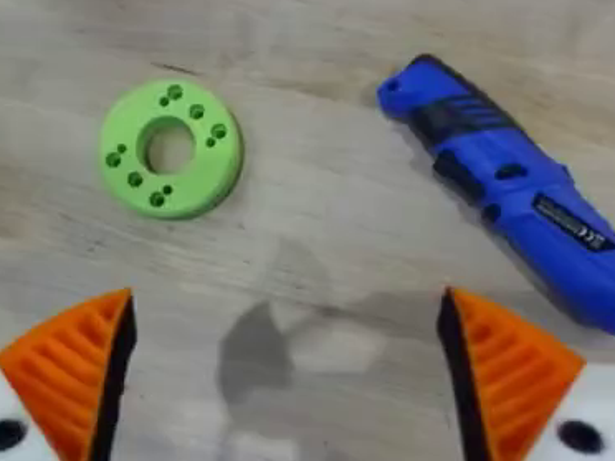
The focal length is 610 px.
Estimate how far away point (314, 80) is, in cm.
39.4
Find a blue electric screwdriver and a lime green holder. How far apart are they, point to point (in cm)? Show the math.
Blue electric screwdriver: at (503, 172), depth ≈ 33.6 cm
Lime green holder: at (167, 103), depth ≈ 38.4 cm
Gap across the image ≈ 20.2 cm
Depth gap = 38.4 - 33.6 = 4.8 cm
Straight-line distance = sqrt(gap across the image^2 + depth gap^2) = sqrt(20.2^2 + 4.8^2) = 20.8 cm
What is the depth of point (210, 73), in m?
0.40
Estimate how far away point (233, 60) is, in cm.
40.0
